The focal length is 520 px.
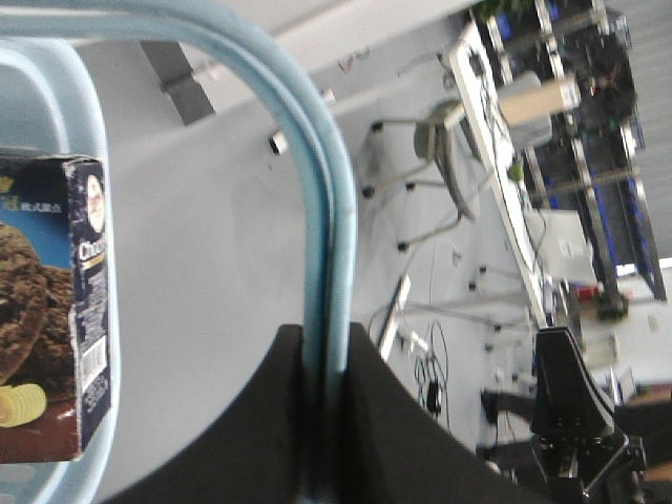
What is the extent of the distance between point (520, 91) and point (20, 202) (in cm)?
202.6

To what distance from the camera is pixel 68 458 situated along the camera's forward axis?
0.710 feet

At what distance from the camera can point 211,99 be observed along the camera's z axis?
4.565 ft

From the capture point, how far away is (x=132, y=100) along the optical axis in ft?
4.36

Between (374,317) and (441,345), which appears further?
(441,345)

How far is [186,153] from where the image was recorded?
1.45 meters

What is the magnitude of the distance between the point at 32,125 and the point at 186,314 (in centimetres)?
113.6

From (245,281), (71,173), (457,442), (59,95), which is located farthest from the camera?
(245,281)

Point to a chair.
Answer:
[440,137]

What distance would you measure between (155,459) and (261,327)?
0.49 meters

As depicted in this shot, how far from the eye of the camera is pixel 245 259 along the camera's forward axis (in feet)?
5.15

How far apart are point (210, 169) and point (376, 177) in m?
1.18

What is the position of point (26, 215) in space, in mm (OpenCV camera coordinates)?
(-116, -6, 204)

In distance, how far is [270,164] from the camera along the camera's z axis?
180.5cm

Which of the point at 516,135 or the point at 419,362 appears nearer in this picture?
the point at 516,135

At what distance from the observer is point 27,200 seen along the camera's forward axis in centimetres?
20.3

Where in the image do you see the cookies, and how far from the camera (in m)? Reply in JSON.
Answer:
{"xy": [48, 305], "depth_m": 0.215}

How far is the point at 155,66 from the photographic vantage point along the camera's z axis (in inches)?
54.44

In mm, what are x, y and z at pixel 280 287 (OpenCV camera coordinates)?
(-142, 185, 1694)
